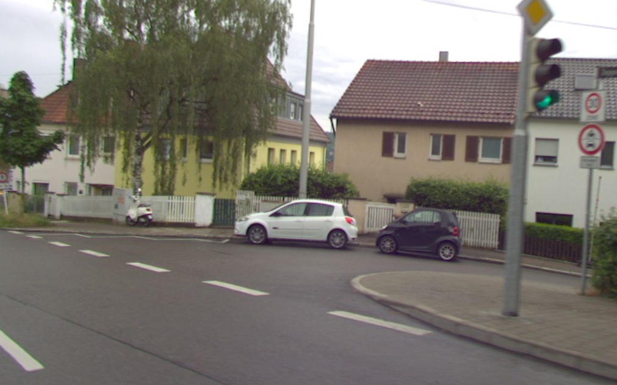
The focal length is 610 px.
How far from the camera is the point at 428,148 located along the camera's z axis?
25424 mm

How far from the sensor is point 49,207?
3266 cm

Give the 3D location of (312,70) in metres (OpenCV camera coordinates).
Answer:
(0.17, -4.30, 22.11)

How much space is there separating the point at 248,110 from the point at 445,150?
8426 millimetres

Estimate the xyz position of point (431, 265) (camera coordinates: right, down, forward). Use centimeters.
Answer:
(315, 181, 1533)

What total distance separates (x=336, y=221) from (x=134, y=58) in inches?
435

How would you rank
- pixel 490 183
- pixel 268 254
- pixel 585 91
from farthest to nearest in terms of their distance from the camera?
pixel 585 91, pixel 490 183, pixel 268 254

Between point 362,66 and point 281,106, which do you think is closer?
point 281,106

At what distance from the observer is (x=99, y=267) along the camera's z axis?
10.8 meters

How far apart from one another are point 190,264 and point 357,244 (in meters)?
9.64

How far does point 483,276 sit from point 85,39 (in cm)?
1901

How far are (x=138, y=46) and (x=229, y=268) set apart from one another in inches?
593

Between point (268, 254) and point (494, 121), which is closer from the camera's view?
point (268, 254)

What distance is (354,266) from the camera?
1339 cm

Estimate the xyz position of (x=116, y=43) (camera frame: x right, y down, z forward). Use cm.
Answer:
(-799, -608, 2611)

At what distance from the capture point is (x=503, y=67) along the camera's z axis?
27.6m

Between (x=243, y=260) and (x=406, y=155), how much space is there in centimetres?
1421

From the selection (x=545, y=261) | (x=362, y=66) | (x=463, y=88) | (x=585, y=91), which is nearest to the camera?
(x=545, y=261)

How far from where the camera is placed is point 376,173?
86.4 feet

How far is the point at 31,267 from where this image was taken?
1058 cm

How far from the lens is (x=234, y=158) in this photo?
26.6 metres

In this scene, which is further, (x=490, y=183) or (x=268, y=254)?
(x=490, y=183)

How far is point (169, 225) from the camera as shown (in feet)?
75.9
